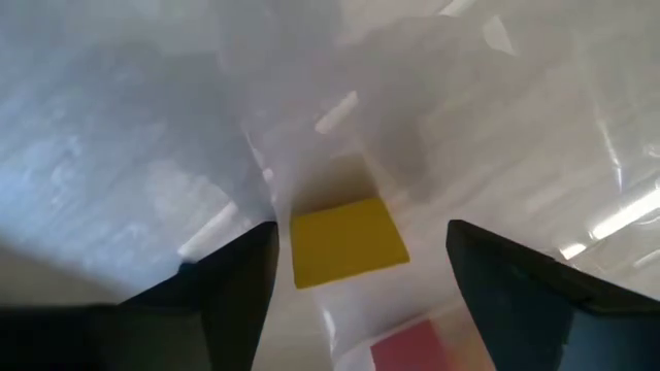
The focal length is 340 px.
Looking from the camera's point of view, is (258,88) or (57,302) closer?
(258,88)

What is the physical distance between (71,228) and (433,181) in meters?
0.113

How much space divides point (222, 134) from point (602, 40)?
0.109 m

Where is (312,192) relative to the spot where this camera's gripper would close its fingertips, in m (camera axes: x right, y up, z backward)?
(-0.015, 0.017, 0.003)

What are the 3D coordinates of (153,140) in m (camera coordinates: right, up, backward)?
(-0.046, 0.012, -0.088)

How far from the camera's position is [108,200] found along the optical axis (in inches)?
3.76

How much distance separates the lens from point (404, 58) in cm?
8.7

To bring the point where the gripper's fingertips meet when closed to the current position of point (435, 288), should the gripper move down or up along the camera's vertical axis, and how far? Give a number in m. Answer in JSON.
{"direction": "down", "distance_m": 0.026}

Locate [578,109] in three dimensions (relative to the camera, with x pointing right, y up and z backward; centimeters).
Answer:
(8.0, 2.4, -10.5)

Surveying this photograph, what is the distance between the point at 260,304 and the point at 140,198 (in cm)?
4.7

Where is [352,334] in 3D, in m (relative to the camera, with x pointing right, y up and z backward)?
(0.011, -0.068, -0.154)

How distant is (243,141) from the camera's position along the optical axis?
0.304 ft

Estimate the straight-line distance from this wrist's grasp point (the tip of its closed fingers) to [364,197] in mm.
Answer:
15

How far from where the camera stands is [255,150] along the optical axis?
95 mm

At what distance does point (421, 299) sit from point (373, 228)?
65mm

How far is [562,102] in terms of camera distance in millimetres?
103

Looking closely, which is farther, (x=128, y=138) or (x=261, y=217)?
(x=261, y=217)

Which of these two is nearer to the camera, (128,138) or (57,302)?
(128,138)

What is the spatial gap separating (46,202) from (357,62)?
0.307ft

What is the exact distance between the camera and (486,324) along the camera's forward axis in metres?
0.085

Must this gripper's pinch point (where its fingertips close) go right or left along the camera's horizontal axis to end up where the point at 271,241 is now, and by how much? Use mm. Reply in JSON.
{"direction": "left", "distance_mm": 27}

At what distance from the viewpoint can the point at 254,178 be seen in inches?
3.93

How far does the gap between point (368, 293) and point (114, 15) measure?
123 millimetres

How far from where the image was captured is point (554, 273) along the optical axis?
0.223ft

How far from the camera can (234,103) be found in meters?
0.086
